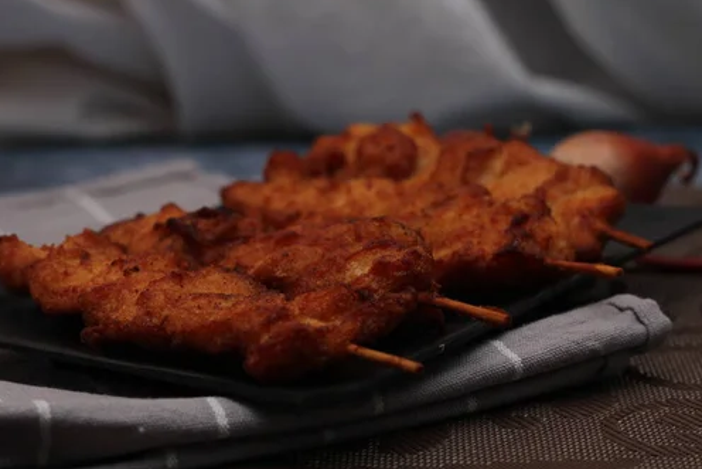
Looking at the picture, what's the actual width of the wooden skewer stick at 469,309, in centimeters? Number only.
0.4
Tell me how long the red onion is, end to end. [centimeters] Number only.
7.2
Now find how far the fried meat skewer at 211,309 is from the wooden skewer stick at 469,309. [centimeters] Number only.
9.5
